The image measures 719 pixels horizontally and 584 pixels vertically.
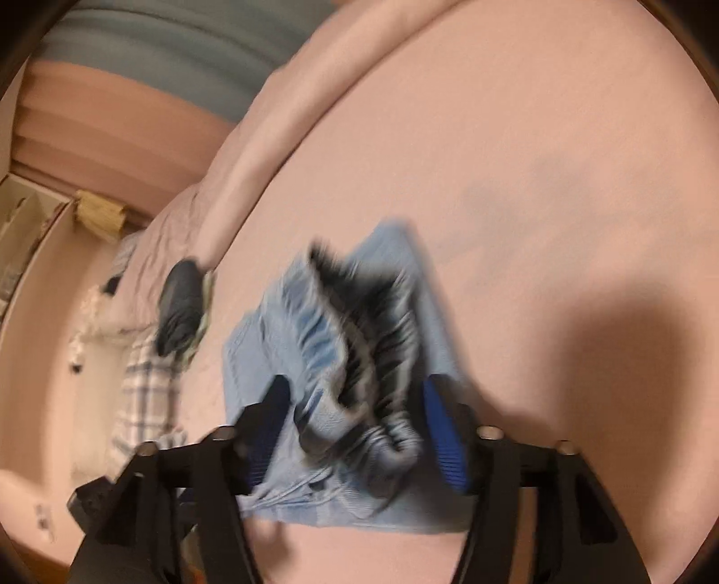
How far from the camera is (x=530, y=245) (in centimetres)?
11.1

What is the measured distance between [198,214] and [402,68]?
0.982 meters

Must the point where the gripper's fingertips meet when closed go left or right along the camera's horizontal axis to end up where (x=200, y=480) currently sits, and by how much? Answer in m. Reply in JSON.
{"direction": "left", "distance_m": 0.040}

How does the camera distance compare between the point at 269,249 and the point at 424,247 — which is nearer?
the point at 424,247

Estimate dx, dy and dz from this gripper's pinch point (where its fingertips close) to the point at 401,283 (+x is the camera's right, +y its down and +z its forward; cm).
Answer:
(2.0, -4.9, 2.3)

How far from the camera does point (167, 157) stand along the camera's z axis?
1.027 m

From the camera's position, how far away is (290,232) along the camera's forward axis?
333 mm

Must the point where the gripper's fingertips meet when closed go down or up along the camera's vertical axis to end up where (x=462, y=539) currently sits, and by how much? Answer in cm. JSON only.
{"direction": "down", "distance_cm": 6.7}

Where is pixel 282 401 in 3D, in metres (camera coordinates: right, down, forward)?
(-0.029, 0.035, 0.099)

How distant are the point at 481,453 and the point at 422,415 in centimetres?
6.0

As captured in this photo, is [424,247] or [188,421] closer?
[424,247]

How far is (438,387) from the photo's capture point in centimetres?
9.8

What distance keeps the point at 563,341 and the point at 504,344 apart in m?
0.027

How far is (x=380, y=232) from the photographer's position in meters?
0.188

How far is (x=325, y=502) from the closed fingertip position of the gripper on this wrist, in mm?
87

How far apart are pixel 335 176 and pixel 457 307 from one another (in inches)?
8.87

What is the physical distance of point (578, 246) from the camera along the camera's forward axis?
3.67 inches

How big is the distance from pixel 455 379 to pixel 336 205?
205 mm

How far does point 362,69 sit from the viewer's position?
0.379m

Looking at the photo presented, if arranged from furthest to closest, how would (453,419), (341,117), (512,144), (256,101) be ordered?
(256,101) > (341,117) > (512,144) > (453,419)

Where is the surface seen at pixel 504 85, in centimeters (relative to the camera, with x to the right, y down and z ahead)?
(10.6, -16.4, 14.1)

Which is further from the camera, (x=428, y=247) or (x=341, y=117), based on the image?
(x=341, y=117)

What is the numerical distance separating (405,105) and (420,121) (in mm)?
52

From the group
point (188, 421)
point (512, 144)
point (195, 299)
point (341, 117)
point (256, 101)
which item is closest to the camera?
point (512, 144)

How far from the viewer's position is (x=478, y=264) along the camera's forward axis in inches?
5.15

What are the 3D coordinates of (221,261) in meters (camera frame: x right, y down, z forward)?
(-0.360, -0.116, 0.662)

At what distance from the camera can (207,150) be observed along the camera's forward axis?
42.52 inches
